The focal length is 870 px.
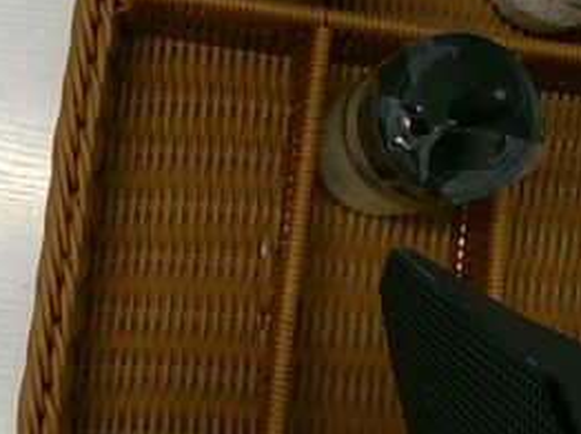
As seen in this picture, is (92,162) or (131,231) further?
(131,231)

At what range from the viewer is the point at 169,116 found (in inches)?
16.04

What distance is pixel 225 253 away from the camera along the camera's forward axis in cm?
40.9

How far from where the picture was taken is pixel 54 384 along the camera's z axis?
0.344 meters

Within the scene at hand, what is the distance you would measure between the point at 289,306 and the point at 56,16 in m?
0.180

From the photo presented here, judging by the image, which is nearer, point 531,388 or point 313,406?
point 531,388

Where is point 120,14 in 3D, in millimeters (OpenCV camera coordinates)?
(-73, -88, 366)

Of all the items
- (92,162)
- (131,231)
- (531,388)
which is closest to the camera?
(531,388)

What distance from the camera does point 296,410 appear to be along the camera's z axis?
41.1cm

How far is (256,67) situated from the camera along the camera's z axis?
419 millimetres

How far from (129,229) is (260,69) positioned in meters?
0.099

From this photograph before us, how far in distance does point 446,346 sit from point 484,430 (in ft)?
0.051

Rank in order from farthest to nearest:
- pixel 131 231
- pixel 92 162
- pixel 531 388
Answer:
pixel 131 231 → pixel 92 162 → pixel 531 388

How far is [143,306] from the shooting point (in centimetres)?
40.0

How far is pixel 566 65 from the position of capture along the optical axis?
15.75 inches

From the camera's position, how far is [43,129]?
0.403m

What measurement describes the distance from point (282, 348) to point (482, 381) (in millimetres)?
255

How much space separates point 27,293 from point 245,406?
0.114m

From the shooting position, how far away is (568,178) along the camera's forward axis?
1.452 feet

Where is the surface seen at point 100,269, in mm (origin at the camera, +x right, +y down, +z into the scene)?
(-88, 24, 396)

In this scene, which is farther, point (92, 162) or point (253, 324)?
point (253, 324)

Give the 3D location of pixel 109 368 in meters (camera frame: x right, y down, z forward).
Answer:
(-0.083, 0.069, 0.395)

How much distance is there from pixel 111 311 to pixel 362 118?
151mm
